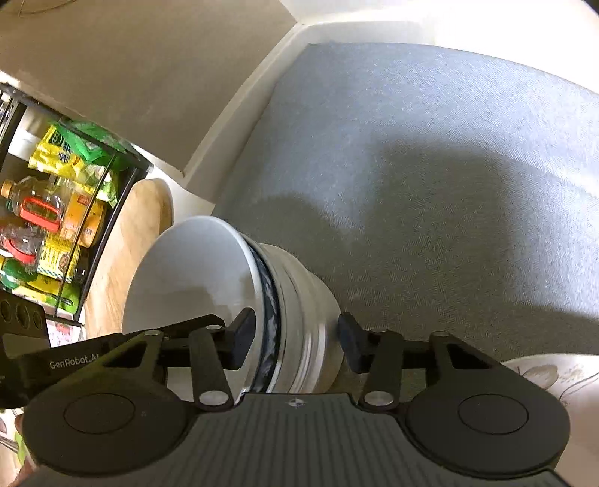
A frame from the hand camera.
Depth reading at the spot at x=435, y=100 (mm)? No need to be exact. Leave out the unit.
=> 182
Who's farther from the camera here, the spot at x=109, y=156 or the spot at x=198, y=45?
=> spot at x=109, y=156
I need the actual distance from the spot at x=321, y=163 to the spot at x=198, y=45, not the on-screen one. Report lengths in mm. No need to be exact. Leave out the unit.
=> 167
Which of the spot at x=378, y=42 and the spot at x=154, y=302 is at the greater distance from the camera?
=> spot at x=378, y=42
